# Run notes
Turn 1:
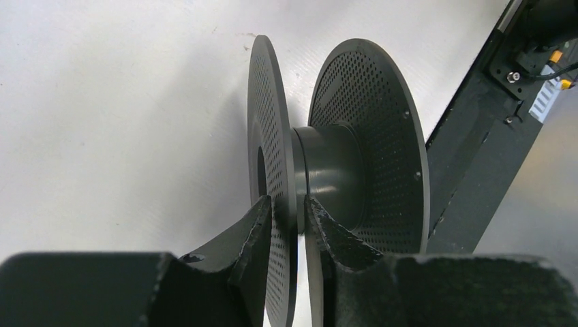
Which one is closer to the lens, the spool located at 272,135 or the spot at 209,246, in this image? The spot at 209,246 is in front.
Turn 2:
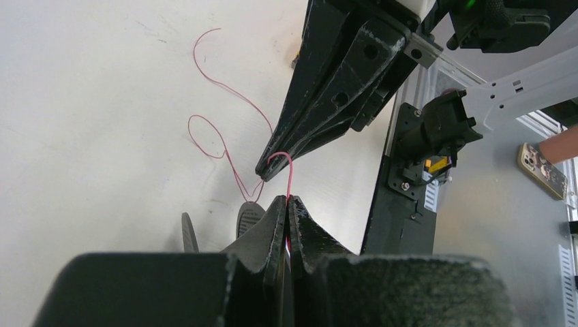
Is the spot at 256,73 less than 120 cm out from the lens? Yes.
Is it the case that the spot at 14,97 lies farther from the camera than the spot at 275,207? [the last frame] Yes.
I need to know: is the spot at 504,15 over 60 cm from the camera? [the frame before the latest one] No.
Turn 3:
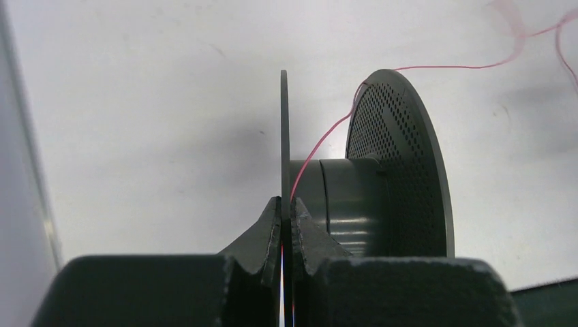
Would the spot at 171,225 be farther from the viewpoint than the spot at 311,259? Yes.
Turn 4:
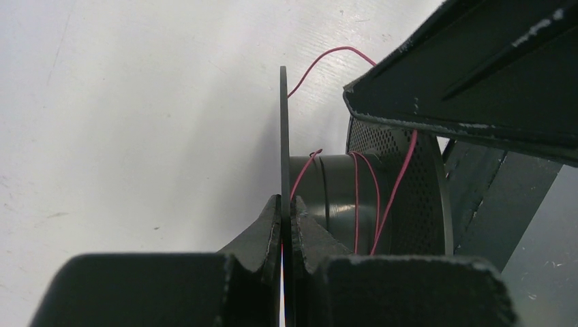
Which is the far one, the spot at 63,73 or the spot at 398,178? The spot at 63,73 sits farther back.
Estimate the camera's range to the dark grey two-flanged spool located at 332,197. Its depth is about 16.6 cm.
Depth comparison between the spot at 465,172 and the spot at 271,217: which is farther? The spot at 465,172 is further.
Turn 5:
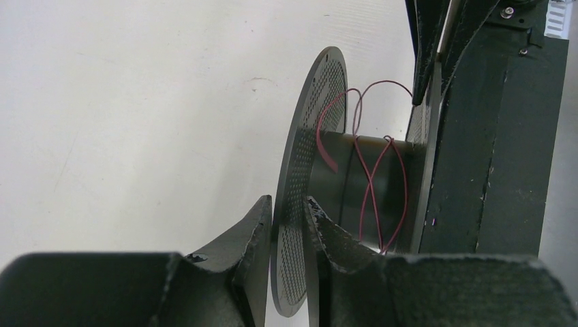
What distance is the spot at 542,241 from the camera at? I'd say 32.9 cm.
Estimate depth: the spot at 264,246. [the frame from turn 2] Maybe 8.3 cm.
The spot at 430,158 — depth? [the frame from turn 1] Around 36.3 cm.
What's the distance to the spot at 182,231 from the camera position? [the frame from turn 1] That's 30.6 cm.
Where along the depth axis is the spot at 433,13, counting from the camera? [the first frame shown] 35.6 cm from the camera.
